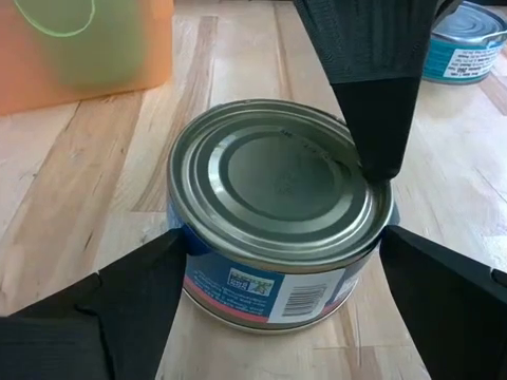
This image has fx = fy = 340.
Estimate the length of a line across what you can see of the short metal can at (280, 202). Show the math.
Physical size ≈ 8.8 cm
Opposite edges: (278, 101), (284, 332)
Apparent size = √((284 - 278)² + (332 - 101)²) = 231 px
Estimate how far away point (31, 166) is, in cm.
18.1
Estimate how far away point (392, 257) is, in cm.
9.9
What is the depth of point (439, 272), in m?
0.077
